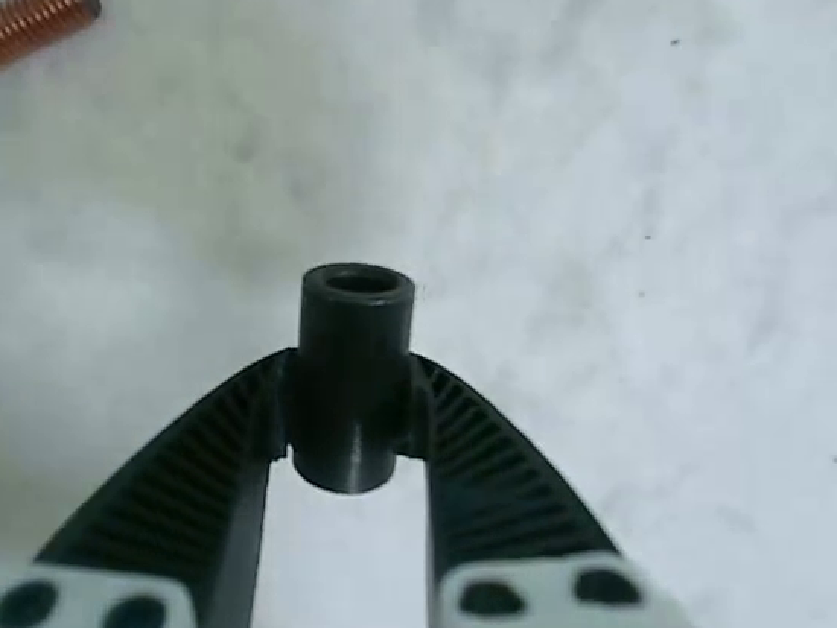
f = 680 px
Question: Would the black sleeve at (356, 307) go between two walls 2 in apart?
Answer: Yes

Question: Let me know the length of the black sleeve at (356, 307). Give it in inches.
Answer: Approx. 1.6 in

